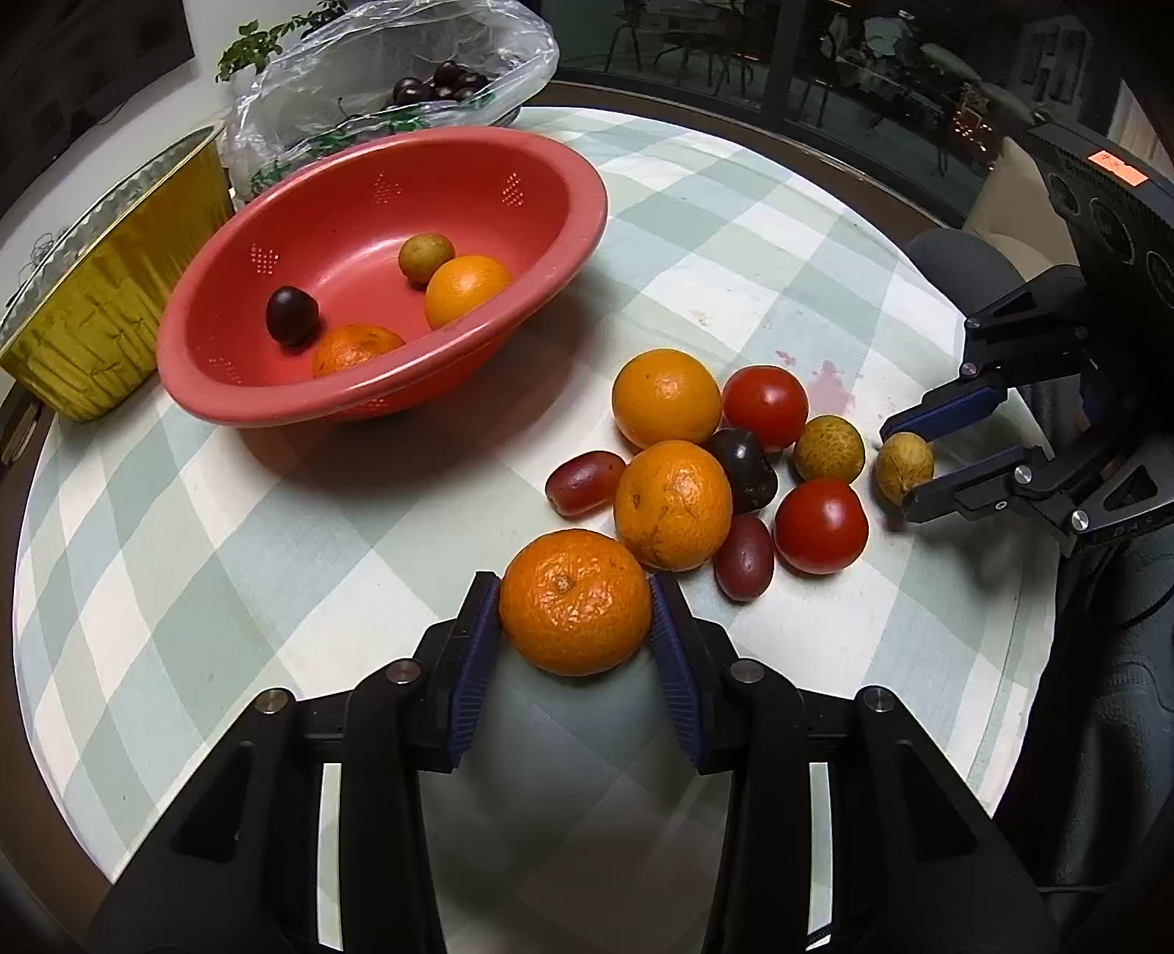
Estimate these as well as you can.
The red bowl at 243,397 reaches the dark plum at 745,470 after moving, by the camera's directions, 14.9 cm right, 2.1 cm down and 2.8 cm forward.
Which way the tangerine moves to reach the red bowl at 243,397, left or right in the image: left.
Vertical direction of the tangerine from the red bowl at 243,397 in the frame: down
